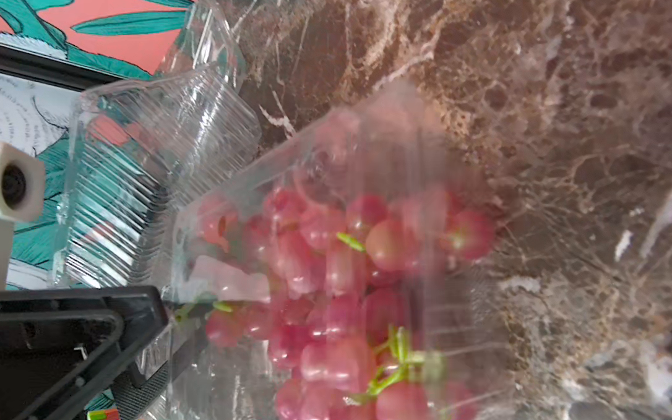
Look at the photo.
Q: Work out how far the spot at pixel (526,282) is from the camera's viewpoint. In cm, please.
A: 14.3
Q: Calculate the distance from the spot at pixel (556,172) to the spot at pixel (128,331). In cm, please.
A: 17.4
Q: If I'm looking through this camera, how far away is the spot at pixel (628,296)? In cm, please.
A: 11.7
Q: Is the distance from the camera to the spot at pixel (128,331) smaller than the distance from the camera to the spot at pixel (542,261)? Return a boolean.
A: false
Q: depth check: the spot at pixel (556,172) vs the spot at pixel (65,14), which is farther
A: spot at pixel (65,14)
Q: Where along the depth axis is the spot at pixel (581,204), counting from the camera? In cm, please.
A: 13.1
